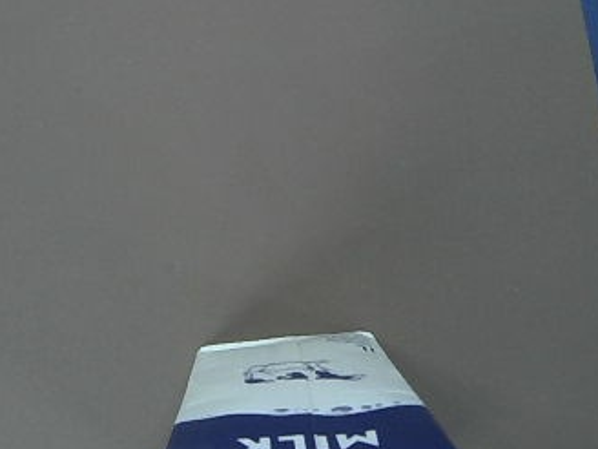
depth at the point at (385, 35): 36 cm
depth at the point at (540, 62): 36 cm
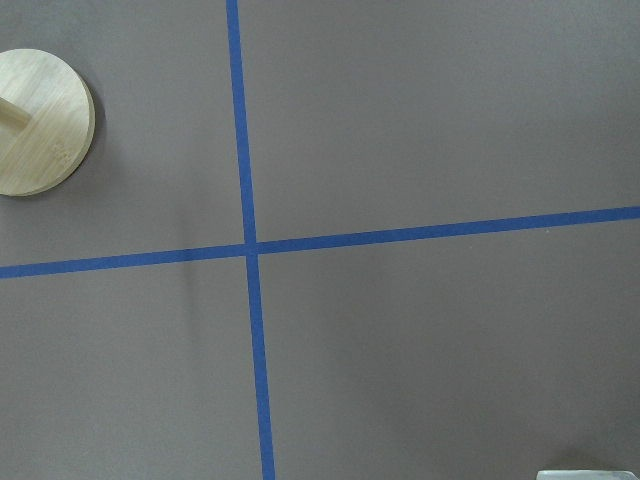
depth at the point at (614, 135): 38 cm
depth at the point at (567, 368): 37 cm
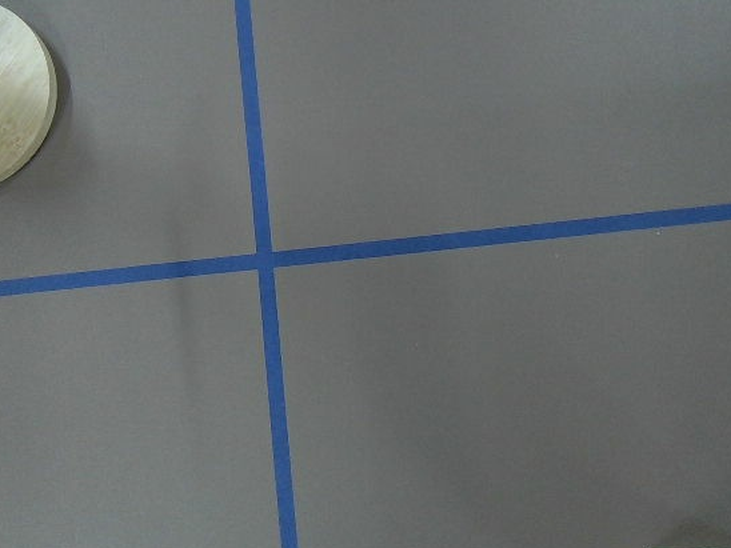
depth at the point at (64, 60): 40 cm
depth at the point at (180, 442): 38 cm
